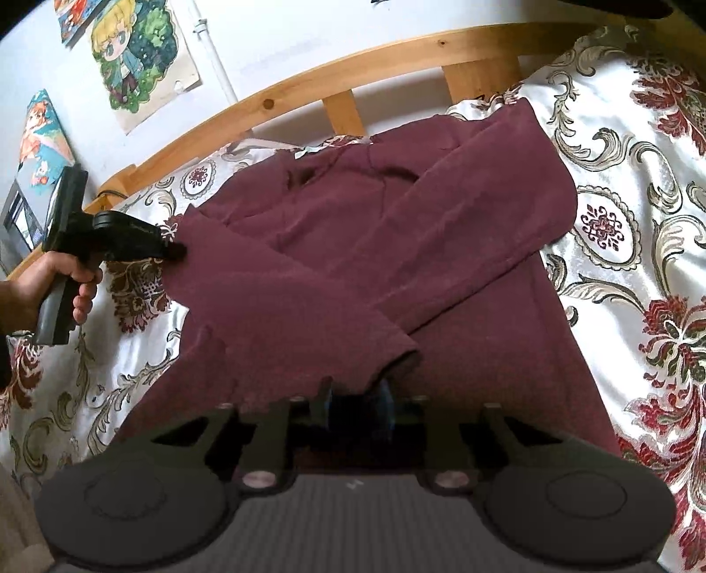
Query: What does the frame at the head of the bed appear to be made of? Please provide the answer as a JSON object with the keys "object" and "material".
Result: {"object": "headboard", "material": "wood"}
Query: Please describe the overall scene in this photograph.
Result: A maroon long-sleeved garment is spread out on a bed, with its sleeves folded across the front. A hand at the left holds a dark gripping device against the garment, while black gripper parts occupy the bottom of the view. Colourful illustrated pictures are visible on the pale wall in the background.
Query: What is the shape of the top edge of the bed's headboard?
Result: The top edge of the headboard is curved in an arch.
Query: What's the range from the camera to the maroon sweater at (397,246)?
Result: 0.249 m
